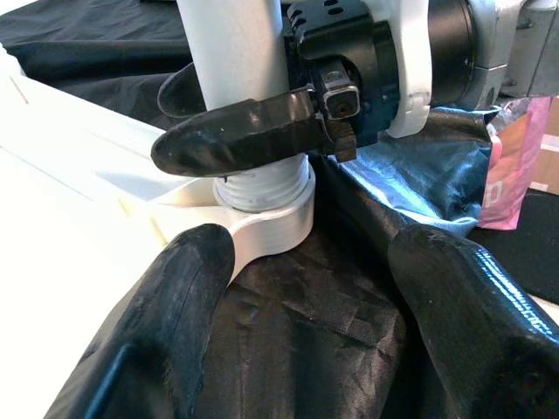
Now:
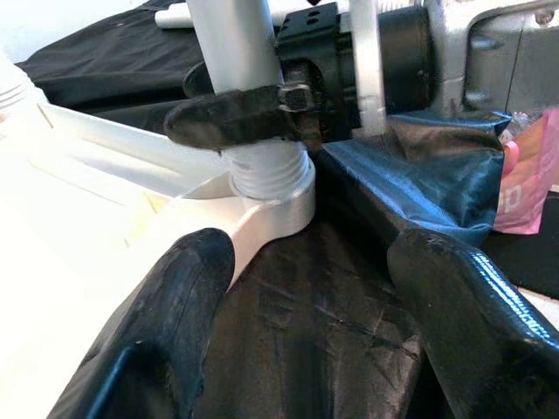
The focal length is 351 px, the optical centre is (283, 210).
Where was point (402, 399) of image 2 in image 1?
[371, 402]
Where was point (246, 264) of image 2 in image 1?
hidden
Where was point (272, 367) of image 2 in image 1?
[232, 368]
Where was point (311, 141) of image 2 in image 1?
moved
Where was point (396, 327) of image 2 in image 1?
[370, 326]
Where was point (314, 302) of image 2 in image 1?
[283, 297]
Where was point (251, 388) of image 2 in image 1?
[208, 390]
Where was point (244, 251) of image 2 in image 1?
hidden
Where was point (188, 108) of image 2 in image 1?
moved
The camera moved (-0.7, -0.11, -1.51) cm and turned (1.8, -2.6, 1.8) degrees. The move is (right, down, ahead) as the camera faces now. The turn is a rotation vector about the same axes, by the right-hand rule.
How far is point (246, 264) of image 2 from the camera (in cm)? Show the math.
Match in image 1: hidden, so can't triangulate
Depth ≈ 19.1 cm
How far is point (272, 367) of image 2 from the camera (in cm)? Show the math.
Match in image 1: (232, 368)
Lens distortion: small
Corrected for the turn = (232, 368) rotated by (-1.8, 2.6, -1.8) degrees = (253, 382)
Disparity in x = 253 - 272 = -19 px
Pixels from centre = 253 - 283 = -30 px
Depth = (focal length · move right - pixels from centre · move ahead) / disparity = (351 · (-0.7) - (-30) · (-1.51)) / (-19) = (-245.7 - 45.3) / (-19) = -291 / (-19) = 15.3 cm
